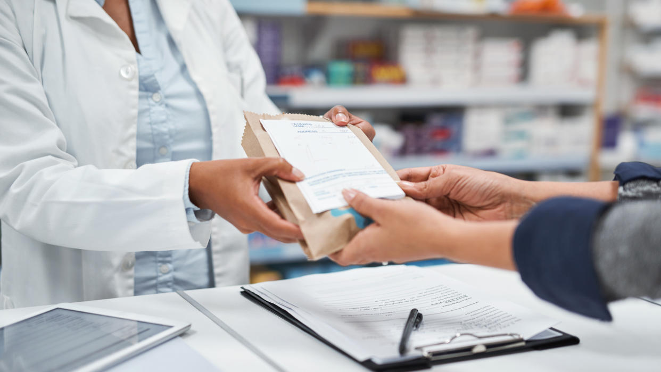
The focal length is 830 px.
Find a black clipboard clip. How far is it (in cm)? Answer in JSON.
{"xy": [472, 349], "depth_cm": 79.7}
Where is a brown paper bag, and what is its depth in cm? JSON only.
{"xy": [291, 197], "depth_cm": 84.8}
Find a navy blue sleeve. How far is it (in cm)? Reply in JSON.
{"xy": [562, 255], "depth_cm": 71.6}
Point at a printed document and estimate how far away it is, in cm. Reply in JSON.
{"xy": [387, 310], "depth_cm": 88.9}
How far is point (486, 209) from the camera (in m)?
1.02
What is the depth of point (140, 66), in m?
1.05
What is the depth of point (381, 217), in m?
0.83
